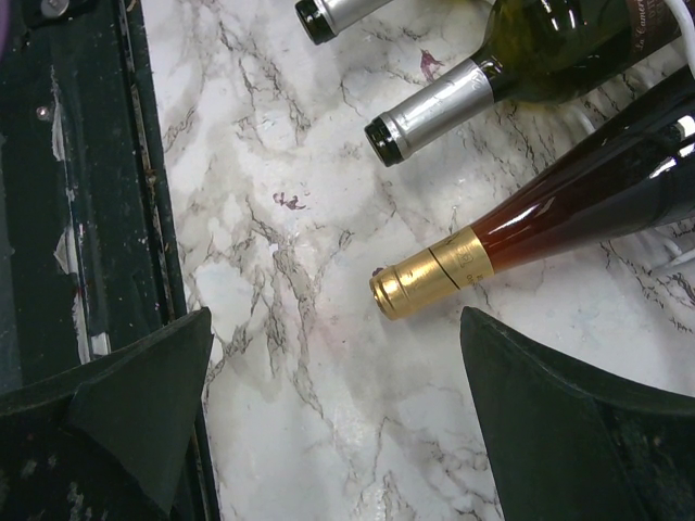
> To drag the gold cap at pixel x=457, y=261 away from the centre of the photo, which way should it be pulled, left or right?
Right
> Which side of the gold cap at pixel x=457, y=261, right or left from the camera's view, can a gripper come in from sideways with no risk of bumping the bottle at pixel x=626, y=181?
Left
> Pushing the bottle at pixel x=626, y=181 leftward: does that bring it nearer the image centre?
Yes
